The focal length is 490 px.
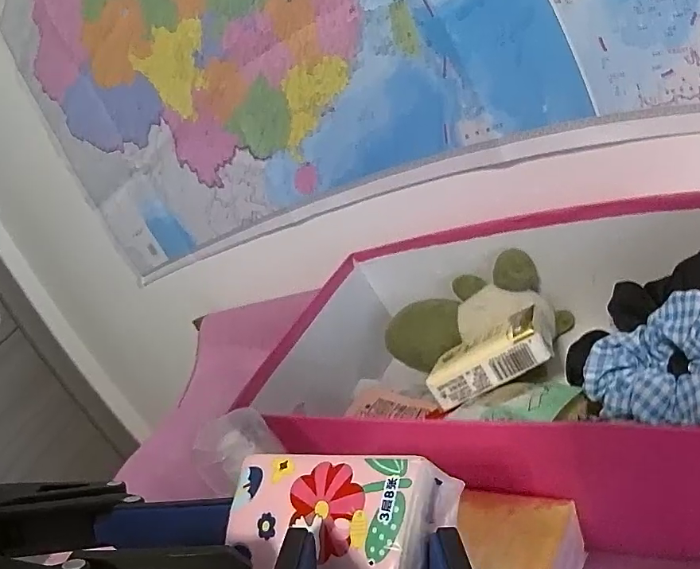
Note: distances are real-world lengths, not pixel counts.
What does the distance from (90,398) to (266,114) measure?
1262mm

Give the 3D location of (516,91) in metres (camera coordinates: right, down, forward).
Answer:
(0.109, -0.138, 0.308)

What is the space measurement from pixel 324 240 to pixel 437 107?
0.20m

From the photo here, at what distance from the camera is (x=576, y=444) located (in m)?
0.15

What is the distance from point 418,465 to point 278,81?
0.39 metres

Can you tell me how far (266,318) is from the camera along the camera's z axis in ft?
1.97

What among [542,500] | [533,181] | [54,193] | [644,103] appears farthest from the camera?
[54,193]

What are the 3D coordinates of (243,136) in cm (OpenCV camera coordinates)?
(-10.7, -15.6, 48.4)

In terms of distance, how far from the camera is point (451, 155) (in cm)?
36.7

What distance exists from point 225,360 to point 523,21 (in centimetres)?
53.2

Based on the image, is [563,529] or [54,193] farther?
[54,193]

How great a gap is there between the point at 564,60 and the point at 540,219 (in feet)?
0.36

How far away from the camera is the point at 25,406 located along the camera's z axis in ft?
3.97

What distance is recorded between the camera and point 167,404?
1.17 meters

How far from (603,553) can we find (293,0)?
0.44 m

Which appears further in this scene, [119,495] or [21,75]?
[21,75]

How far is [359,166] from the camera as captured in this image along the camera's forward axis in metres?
0.43

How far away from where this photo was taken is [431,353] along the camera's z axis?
331mm

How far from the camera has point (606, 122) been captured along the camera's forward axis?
0.28 meters

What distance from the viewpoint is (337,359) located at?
371mm

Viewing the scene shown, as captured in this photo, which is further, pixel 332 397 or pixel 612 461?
pixel 332 397

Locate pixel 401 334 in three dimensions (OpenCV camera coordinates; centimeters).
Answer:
(3.6, 3.6, 34.8)

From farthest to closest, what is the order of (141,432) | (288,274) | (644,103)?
(141,432)
(288,274)
(644,103)
